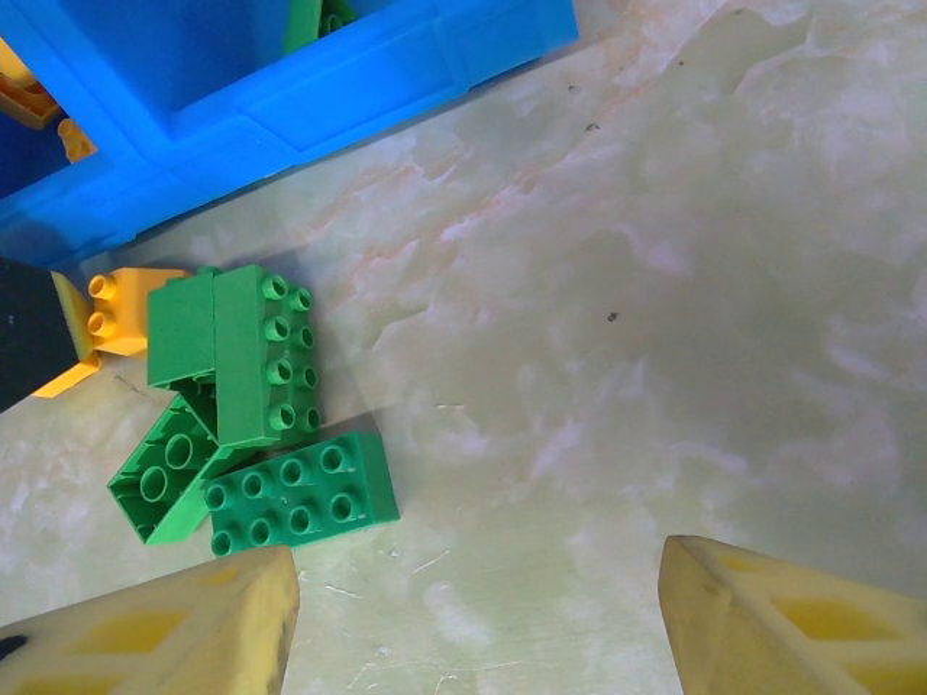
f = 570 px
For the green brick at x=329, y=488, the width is 0.030 m.
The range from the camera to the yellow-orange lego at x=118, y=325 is 0.223 m.
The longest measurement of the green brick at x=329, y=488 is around 0.066 m.
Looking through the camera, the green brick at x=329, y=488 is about 0.189 m away.
